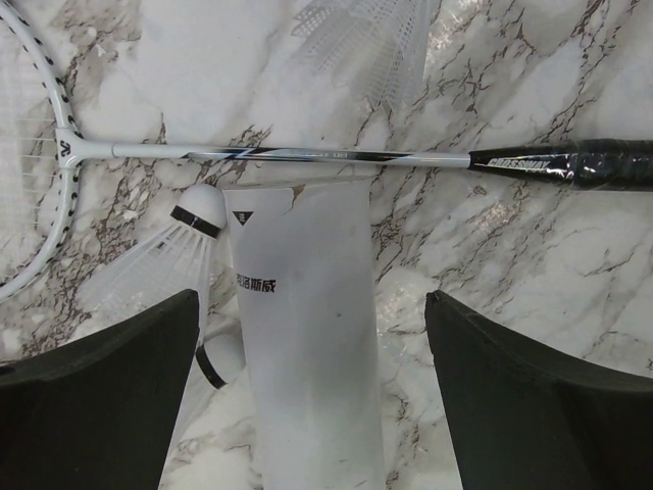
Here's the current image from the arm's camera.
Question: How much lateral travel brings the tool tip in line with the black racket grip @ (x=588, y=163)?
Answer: Probably 13.1cm right.

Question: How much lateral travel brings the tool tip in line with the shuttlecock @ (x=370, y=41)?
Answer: Probably 2.8cm right.

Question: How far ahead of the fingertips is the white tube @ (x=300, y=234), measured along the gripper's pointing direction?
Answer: 2.4cm.

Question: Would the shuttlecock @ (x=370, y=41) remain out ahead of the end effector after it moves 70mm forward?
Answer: yes

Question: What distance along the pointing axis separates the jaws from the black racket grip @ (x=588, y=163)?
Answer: Close to 7.3cm.

